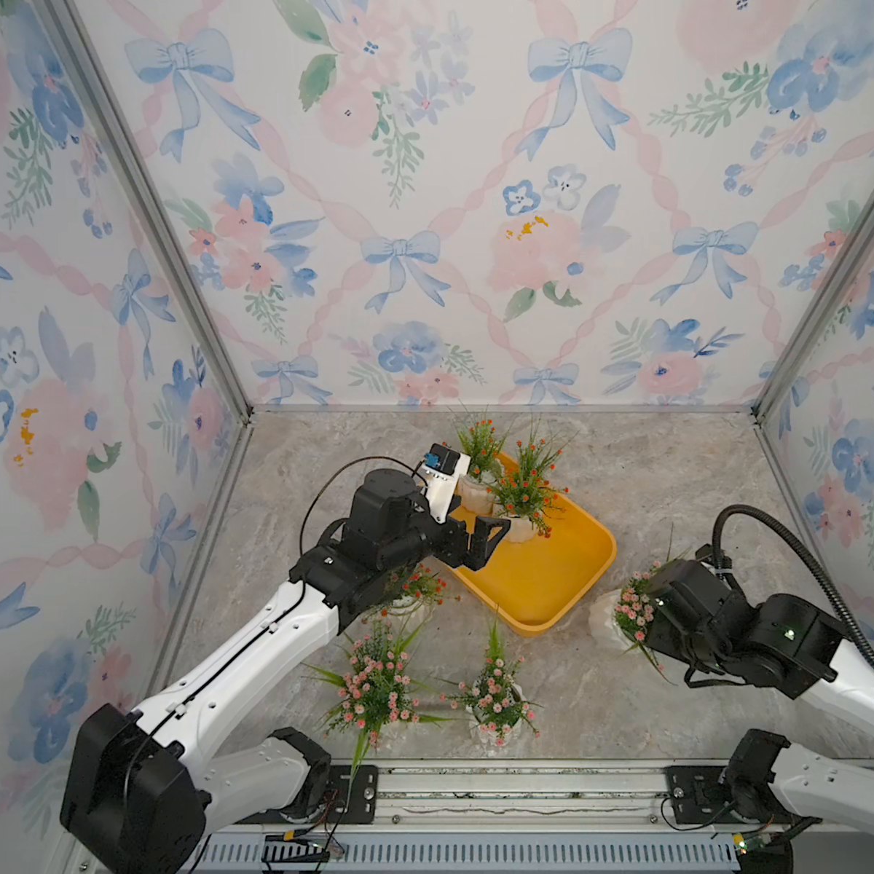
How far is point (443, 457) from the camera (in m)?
0.657
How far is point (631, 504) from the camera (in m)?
1.069
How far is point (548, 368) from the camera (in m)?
1.187
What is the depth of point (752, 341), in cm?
113.0
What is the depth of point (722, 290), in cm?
104.0
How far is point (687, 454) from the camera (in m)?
1.159
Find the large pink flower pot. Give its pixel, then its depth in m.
(377, 690), 0.693 m
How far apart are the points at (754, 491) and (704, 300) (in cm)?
39.1
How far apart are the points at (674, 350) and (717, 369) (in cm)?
11.4
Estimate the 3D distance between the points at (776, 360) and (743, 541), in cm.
41.8
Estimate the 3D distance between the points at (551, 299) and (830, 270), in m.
0.507
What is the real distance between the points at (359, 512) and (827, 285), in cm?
96.4
